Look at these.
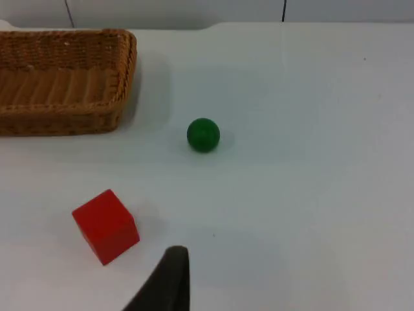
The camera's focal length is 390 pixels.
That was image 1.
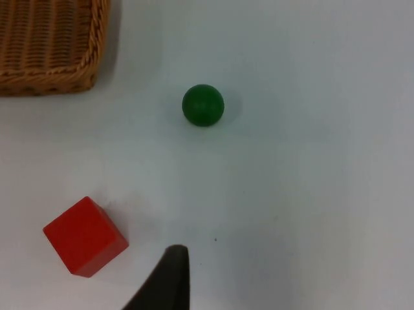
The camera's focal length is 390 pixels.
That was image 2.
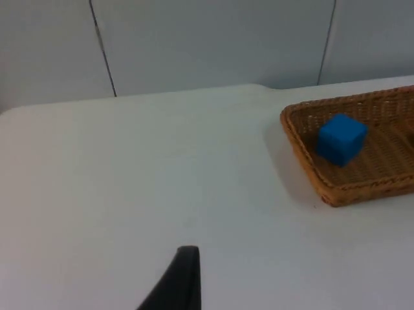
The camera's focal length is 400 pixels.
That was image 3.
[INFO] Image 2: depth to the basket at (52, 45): 0.442 m
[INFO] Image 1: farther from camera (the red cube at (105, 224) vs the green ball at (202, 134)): the green ball
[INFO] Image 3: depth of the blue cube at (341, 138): 0.563 m
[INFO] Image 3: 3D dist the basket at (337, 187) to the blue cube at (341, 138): 0.090 m
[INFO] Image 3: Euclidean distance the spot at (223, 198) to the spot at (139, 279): 0.165 m
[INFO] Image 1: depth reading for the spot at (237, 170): 0.508 m
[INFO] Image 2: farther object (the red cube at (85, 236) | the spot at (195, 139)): the spot at (195, 139)
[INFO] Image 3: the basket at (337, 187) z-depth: 0.507 m
